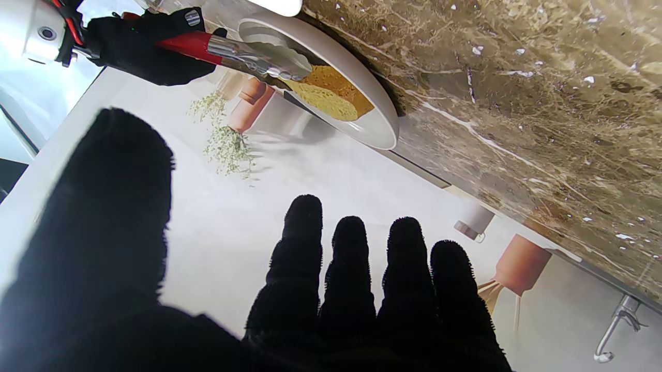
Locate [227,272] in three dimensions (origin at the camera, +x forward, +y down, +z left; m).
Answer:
(0.702, 0.201, 0.262)

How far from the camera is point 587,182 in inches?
9.77

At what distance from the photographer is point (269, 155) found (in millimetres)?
758

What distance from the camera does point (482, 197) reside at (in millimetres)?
480

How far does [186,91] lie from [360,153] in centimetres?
59.4

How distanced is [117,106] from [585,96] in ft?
3.85

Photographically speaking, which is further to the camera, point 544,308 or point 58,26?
point 544,308

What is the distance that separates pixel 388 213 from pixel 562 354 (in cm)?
40.7

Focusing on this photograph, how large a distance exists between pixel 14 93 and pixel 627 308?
3.27m

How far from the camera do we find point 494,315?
55.2 cm

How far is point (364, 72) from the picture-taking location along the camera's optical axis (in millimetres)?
295

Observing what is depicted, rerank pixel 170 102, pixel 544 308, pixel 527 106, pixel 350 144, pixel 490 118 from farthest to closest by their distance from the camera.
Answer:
pixel 170 102 → pixel 350 144 → pixel 544 308 → pixel 490 118 → pixel 527 106

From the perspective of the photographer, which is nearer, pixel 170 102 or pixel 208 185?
pixel 208 185

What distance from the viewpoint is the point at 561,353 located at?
0.51 m

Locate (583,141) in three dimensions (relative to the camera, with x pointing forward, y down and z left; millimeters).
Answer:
(203, -36, -183)

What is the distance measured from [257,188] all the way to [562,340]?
0.72 m

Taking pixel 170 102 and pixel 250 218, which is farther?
pixel 170 102

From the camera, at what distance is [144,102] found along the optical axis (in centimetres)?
90.7

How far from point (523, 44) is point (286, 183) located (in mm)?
613

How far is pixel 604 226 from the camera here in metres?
0.30

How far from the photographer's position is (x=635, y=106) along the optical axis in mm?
150

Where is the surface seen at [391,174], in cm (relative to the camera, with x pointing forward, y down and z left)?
(66.8, -3.9, -13.9)

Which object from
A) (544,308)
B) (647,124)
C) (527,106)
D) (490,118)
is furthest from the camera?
(544,308)
